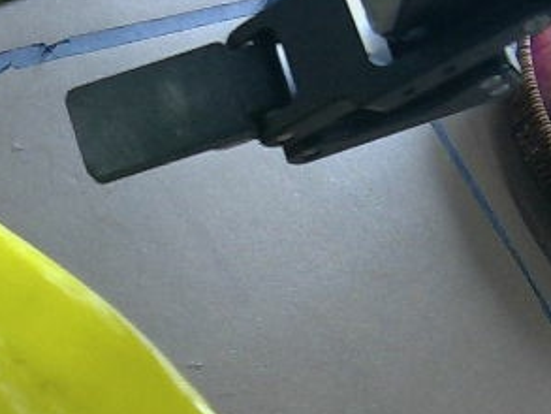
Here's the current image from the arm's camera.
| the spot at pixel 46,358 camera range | 13cm. |
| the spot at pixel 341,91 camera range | 20cm. |
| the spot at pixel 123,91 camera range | 21cm. |
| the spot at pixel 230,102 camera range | 21cm. |
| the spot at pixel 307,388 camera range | 43cm. |
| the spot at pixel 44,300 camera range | 14cm. |
